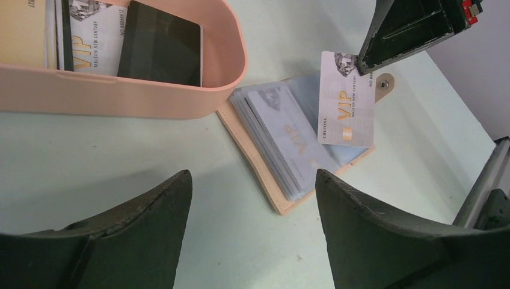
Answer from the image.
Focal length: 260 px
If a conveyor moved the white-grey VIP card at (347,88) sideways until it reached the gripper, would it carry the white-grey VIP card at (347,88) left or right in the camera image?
left
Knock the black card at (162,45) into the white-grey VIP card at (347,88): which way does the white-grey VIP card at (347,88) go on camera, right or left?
right
